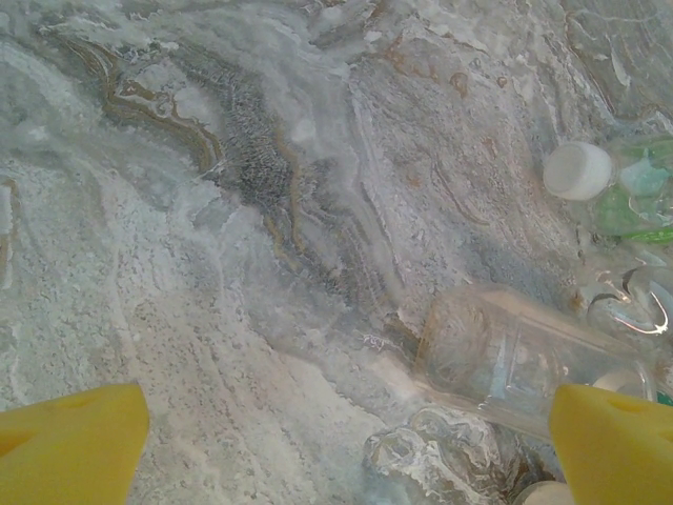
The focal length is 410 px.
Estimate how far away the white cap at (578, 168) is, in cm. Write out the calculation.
Physical size ≈ 3.2 cm
Edges: (578, 142), (578, 200)
Size in pixels = 200 − 142 = 58 px
Distance = focal length × physical size / size in pixels = 410 × 3.2 / 58 = 22.6 cm
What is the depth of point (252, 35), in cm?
20.8
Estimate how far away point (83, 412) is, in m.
0.07
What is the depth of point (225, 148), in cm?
19.5
